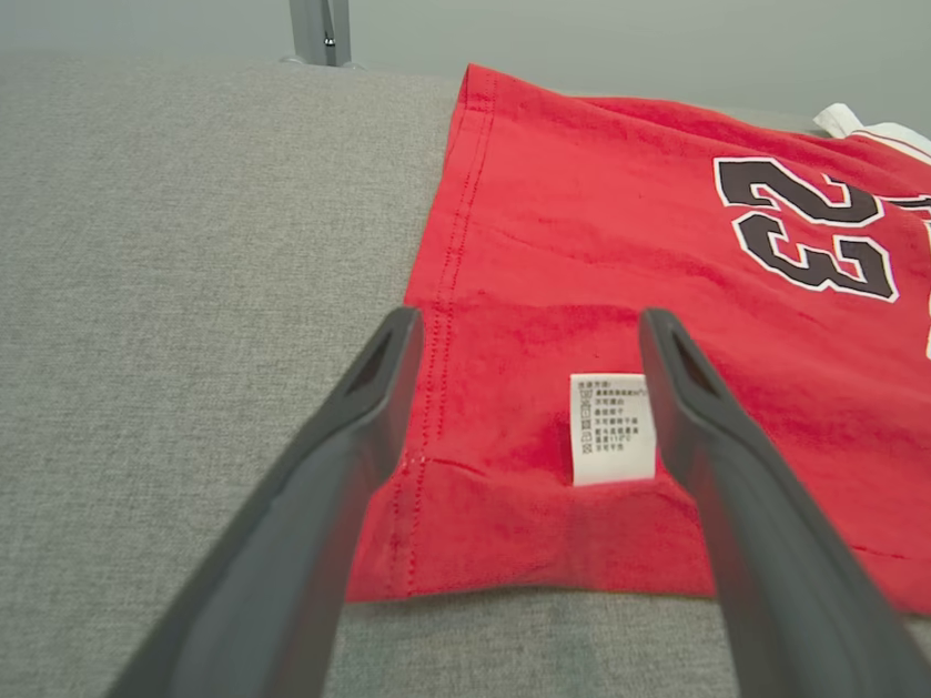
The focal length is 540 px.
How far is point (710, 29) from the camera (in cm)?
63.7
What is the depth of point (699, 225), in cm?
25.0
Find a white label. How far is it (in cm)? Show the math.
Position in the image: (613, 427)
Endpoints: (610, 374), (615, 482)
Apparent span = sqrt((615 - 610)**2 + (482 - 374)**2) = 108 px
Actual span ~ 3.0 cm
Distance from the camera = focal length * actual span / apparent span = 540 * 3.0 / 108 = 15.0 cm
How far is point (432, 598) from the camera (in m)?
0.139
